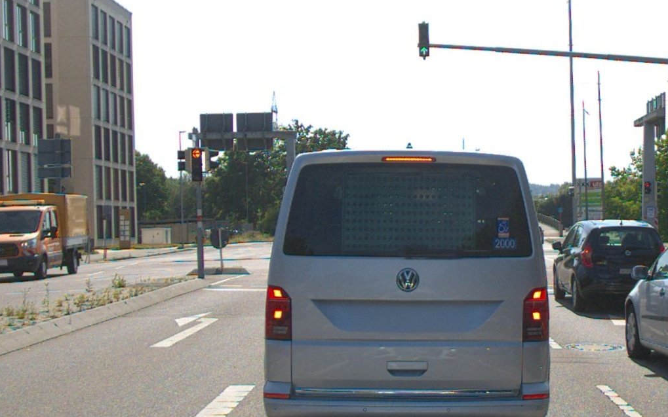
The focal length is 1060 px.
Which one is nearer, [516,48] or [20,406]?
[20,406]

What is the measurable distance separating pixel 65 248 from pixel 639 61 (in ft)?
62.7

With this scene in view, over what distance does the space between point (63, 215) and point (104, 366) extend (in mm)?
24986

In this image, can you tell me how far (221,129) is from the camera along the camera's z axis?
5420 centimetres

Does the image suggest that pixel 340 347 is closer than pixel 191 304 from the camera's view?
Yes

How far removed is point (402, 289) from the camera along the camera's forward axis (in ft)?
21.0

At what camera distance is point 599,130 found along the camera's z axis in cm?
7344

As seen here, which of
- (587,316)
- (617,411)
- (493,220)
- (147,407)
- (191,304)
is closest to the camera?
(493,220)

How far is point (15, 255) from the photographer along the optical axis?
32828mm

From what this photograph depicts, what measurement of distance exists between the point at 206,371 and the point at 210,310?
300 inches

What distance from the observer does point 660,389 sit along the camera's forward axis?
960 centimetres

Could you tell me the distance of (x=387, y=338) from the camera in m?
6.41

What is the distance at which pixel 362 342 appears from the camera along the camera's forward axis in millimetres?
6431

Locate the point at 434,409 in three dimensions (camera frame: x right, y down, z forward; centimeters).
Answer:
(60, 115, 631)

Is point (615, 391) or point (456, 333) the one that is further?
point (615, 391)

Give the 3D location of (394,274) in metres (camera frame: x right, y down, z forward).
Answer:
(0.37, 0.38, 6.42)

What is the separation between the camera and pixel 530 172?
6.54 m

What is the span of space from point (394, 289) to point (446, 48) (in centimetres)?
2143

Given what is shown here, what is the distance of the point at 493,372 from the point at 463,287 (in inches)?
20.6

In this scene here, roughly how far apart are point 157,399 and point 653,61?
812 inches

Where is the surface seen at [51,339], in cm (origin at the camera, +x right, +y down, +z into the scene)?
(-363, 162, 1412)

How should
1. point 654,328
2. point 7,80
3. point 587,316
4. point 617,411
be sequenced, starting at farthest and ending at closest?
1. point 7,80
2. point 587,316
3. point 654,328
4. point 617,411

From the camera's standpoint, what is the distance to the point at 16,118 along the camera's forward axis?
81042mm
